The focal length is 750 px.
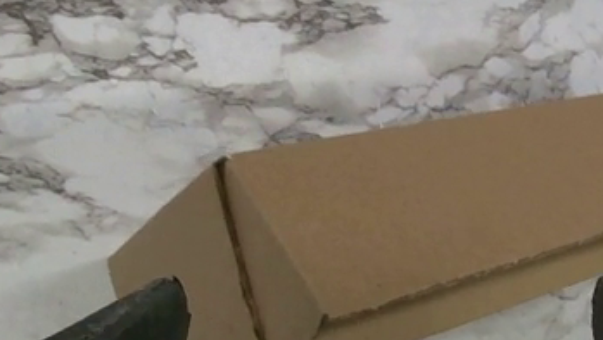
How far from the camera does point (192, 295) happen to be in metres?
0.246

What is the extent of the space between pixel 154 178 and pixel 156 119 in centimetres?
3.0

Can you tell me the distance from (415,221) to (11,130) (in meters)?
0.231

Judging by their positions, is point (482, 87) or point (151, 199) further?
point (482, 87)

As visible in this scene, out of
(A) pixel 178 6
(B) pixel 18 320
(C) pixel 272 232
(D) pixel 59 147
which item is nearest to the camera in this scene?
(C) pixel 272 232

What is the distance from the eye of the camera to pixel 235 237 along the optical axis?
204mm

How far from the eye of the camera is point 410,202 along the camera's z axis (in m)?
0.202

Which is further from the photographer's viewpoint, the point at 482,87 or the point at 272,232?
the point at 482,87

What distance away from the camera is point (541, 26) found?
50.3 centimetres

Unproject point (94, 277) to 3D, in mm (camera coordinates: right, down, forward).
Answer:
(-93, 49, 359)

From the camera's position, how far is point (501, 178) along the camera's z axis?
0.712 ft

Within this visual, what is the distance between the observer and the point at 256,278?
0.197 meters

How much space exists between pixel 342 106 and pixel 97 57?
5.12 inches

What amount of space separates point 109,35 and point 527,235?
25.9cm

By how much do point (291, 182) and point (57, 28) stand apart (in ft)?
0.737

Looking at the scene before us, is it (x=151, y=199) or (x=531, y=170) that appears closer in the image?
(x=531, y=170)

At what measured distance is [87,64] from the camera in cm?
38.2

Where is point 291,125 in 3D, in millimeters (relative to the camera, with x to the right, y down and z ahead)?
(-4, -24, 414)

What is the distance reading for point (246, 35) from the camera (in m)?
0.417

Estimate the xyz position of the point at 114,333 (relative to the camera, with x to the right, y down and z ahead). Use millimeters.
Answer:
(-28, 25, 119)

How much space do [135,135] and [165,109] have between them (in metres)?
0.020

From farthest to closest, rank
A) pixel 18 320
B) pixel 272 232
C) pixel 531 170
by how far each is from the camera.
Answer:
pixel 18 320
pixel 531 170
pixel 272 232

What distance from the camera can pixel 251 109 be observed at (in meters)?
0.408
